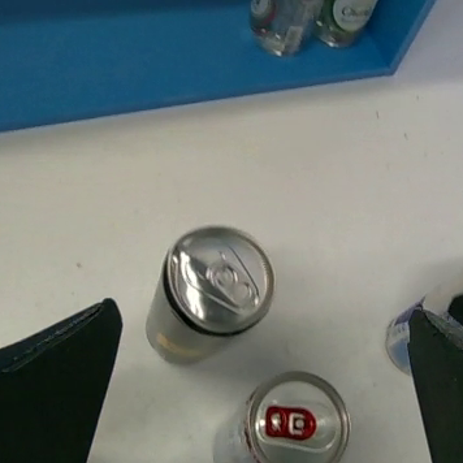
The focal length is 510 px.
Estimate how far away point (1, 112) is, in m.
0.410
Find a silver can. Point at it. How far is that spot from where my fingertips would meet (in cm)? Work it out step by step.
Where the fingertips would meet: at (262, 318), depth: about 14.9 cm
Silver can: at (213, 293), depth: about 24.4 cm
Ahead = object depth - fingertip depth = 24.4 - 14.9 = 9.5 cm
Right of the fingertips: about -2.7 cm
Down from the fingertips: about -0.1 cm
Straight-line distance = sqrt(ahead^2 + right^2 + down^2) = sqrt(9.5^2 + (-2.7)^2 + (-0.1)^2) = 9.9 cm
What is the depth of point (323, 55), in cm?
53.4
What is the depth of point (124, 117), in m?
0.450
